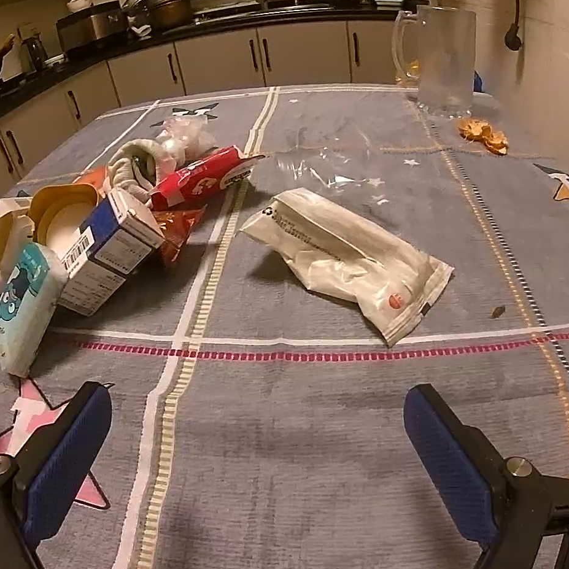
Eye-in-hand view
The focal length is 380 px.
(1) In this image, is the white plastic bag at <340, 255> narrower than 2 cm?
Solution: no
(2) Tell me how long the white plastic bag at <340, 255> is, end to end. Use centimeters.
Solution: It's about 11.1 cm long.
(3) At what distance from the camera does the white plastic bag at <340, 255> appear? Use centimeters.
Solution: 22.2 cm, roughly.
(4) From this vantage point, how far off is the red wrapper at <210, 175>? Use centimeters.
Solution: Looks like 28.6 cm.
